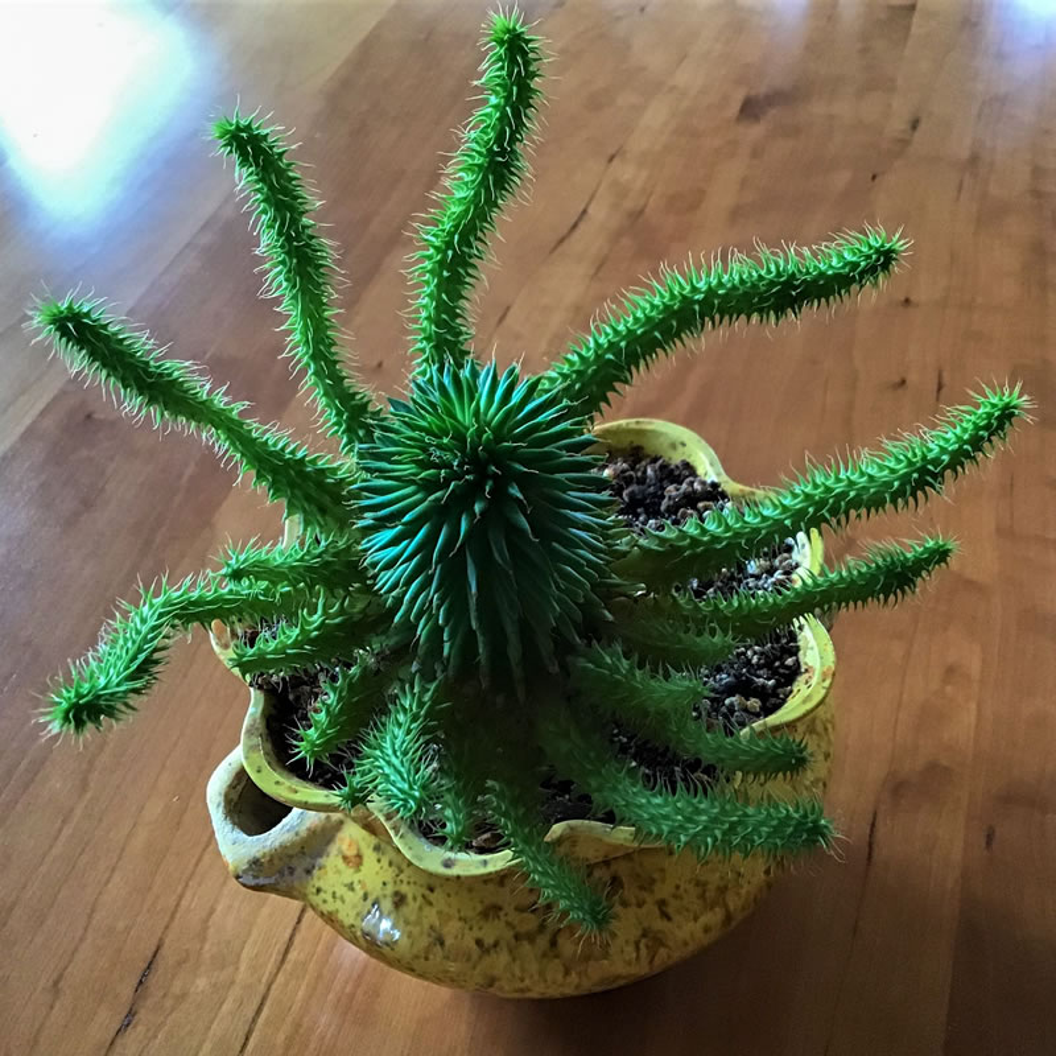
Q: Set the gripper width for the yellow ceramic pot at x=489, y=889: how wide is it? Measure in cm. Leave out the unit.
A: 13.6
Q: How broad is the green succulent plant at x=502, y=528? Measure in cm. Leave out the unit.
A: 19.4
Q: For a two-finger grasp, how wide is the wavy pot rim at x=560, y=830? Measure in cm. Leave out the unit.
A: 13.5
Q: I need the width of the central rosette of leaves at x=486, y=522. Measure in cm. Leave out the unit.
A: 5.1
